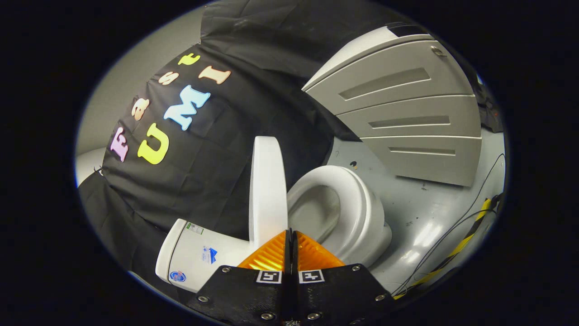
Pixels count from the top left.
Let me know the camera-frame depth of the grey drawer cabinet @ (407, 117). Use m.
It's about 0.220 metres away.
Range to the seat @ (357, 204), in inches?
About 9.7 inches from the camera.
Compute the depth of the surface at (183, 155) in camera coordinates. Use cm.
Close to 85.2 centimetres.
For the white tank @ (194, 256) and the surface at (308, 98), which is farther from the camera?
That would be the surface at (308, 98).
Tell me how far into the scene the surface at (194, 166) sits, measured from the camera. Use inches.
It's 34.8 inches away.
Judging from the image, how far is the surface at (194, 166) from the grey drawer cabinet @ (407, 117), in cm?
115.5 centimetres
